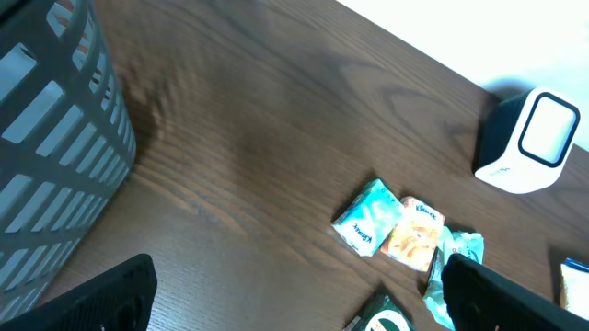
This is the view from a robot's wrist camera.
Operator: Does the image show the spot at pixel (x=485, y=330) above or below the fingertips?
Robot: Below.
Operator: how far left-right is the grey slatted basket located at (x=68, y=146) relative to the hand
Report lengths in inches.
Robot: Left 5.0 in.
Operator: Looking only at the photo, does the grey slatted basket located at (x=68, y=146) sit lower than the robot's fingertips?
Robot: No.
